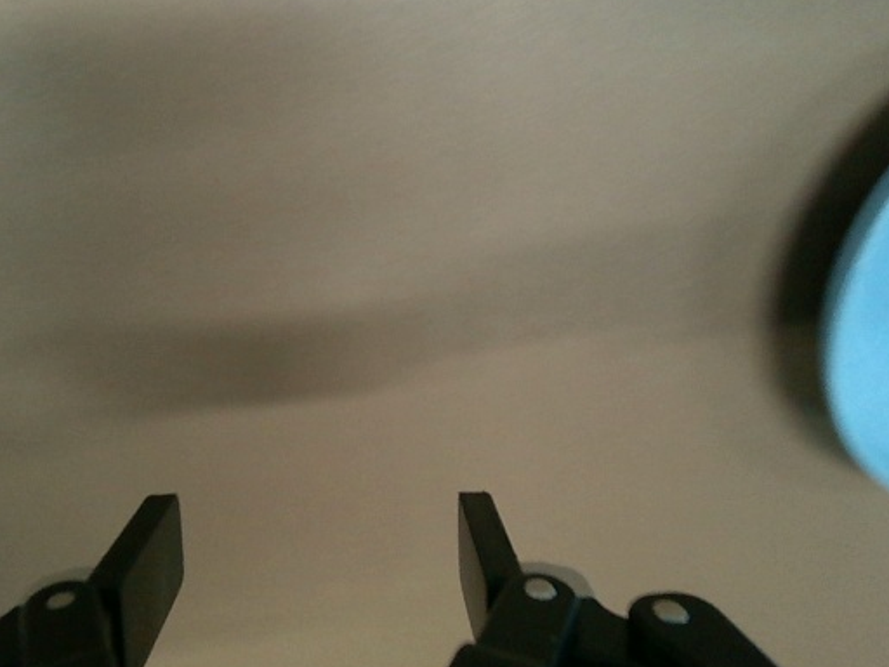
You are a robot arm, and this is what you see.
Q1. How far should you strafe to line up with the blue plate at [870, 294]?
A1. Right: 19.6 centimetres

Q2. What's the remaining forward stroke to the blue plate at [870, 294]?
A2. 8.1 centimetres

Q3. What vertical correction in the tool frame aligns the tool tip with the blue plate at [870, 294]?
A3. Up: 4.2 centimetres

